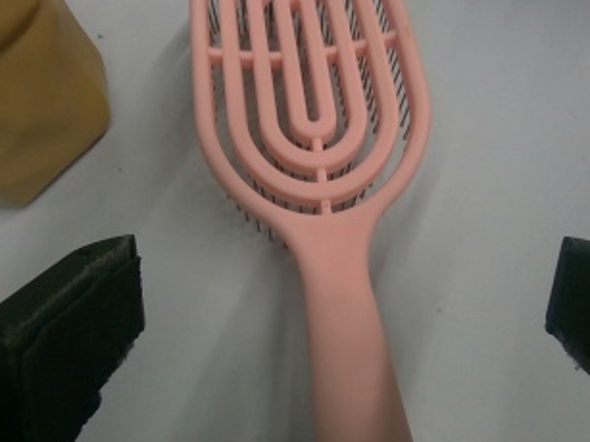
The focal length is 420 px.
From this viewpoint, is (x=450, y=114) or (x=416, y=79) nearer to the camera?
(x=416, y=79)

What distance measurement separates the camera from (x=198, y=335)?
0.138 metres

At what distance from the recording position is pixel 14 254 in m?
0.144

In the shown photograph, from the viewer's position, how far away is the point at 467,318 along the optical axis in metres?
0.146

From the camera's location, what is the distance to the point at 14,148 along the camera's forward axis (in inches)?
4.89

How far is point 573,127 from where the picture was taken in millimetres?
177

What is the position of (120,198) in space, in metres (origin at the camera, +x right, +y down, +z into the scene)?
(-0.063, -0.008, 0.153)

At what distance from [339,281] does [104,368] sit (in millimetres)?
67

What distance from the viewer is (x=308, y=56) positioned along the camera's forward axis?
0.458 ft

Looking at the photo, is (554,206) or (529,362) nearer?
(529,362)

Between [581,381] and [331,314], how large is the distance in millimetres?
97

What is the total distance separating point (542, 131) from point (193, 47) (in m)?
0.146

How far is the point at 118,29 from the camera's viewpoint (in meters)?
0.180

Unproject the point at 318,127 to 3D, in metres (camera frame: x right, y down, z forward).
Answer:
(0.007, -0.029, 0.131)

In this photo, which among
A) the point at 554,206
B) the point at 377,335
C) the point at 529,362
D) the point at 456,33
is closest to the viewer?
the point at 377,335

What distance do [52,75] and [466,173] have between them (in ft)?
0.482

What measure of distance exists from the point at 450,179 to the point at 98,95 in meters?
0.133

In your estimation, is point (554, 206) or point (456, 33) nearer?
point (554, 206)

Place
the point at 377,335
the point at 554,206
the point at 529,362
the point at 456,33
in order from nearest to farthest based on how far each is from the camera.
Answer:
the point at 377,335, the point at 529,362, the point at 554,206, the point at 456,33

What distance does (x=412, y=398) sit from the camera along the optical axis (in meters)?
0.136

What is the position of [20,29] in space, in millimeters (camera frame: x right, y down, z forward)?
(-67, -47, 104)

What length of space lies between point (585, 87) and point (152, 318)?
0.207 meters

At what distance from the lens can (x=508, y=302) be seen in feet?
0.488
